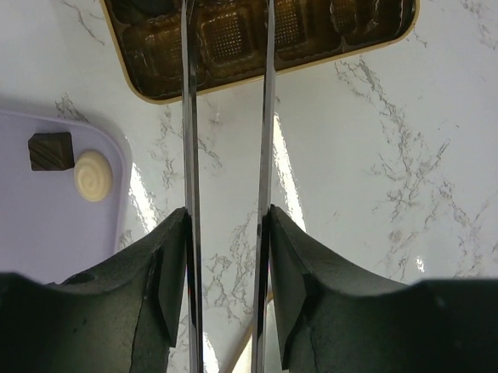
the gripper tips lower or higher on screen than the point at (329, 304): Higher
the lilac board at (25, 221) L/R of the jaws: Left
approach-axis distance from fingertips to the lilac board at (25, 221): 2.2 in
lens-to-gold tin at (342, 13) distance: 9.4 in
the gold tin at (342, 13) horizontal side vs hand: Right
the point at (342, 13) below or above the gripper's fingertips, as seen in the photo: Above
